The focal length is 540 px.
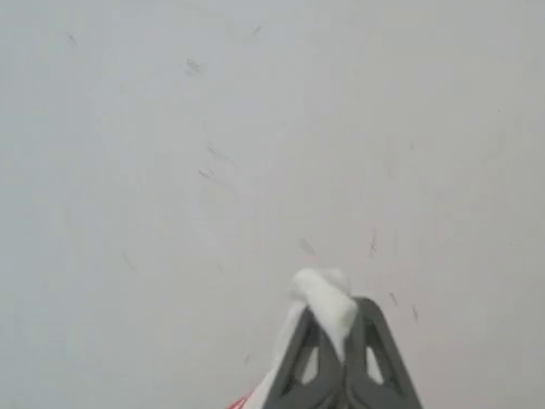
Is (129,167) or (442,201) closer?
(442,201)

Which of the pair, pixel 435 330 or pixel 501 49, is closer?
pixel 501 49

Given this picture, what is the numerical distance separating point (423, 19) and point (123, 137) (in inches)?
11.14

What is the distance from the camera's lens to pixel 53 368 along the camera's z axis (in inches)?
26.64

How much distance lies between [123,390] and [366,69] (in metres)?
0.46

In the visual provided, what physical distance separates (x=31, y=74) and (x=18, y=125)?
0.188ft

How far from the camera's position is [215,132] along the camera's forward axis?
1.550 feet

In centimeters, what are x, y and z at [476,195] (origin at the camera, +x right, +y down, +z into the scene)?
(15.4, -0.7, 39.7)

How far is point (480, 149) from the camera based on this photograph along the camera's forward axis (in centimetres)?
38.6

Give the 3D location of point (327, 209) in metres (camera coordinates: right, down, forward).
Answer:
(0.045, 0.005, 0.453)

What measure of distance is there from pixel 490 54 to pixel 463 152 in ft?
0.23

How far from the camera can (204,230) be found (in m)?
0.51

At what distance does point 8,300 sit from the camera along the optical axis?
66.3cm

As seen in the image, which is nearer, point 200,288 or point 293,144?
point 293,144

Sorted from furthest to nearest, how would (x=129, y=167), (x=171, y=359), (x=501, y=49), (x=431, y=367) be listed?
(x=171, y=359), (x=129, y=167), (x=431, y=367), (x=501, y=49)

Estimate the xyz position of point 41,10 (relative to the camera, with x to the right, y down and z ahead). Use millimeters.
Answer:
(-198, -166, 504)

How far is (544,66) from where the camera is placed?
0.35 meters

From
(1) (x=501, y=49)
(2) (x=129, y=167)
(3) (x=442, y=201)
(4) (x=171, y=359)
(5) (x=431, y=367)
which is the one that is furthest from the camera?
(4) (x=171, y=359)

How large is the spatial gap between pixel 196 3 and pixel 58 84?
0.16 metres

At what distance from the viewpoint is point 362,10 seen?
15.45 inches

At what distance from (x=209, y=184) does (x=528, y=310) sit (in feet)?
0.95

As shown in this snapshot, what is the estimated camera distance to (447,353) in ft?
1.48

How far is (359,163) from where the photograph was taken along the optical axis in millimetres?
428
